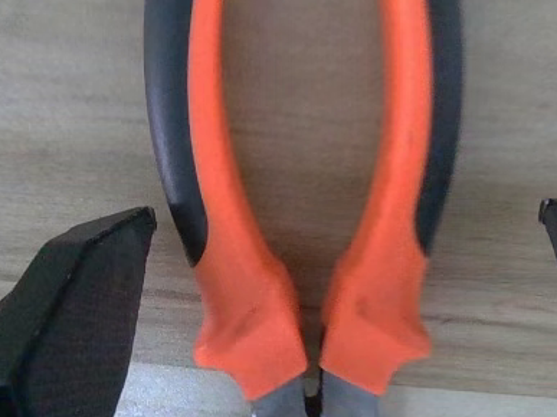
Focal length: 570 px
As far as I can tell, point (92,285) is 78 millimetres from the camera.
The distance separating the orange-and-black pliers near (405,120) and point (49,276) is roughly 59 millimetres.
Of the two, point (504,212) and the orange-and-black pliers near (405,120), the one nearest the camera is the orange-and-black pliers near (405,120).
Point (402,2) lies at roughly 92 millimetres from the camera.
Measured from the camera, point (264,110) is 109 millimetres away.
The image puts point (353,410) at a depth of 102 millimetres.
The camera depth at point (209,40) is 92 millimetres.
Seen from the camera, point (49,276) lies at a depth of 73 millimetres.
